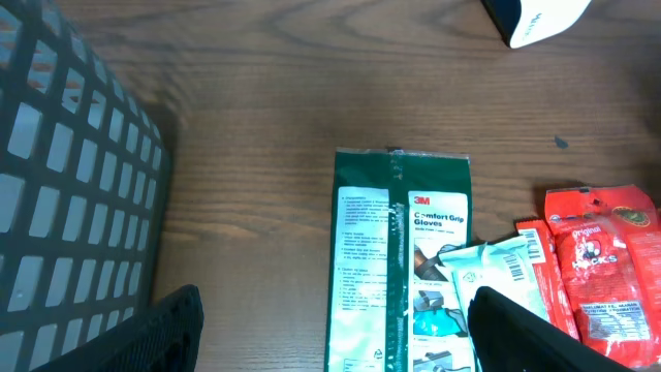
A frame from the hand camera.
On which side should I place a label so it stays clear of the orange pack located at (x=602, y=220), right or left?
left
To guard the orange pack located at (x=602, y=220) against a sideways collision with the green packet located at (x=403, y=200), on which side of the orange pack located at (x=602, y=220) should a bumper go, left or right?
left
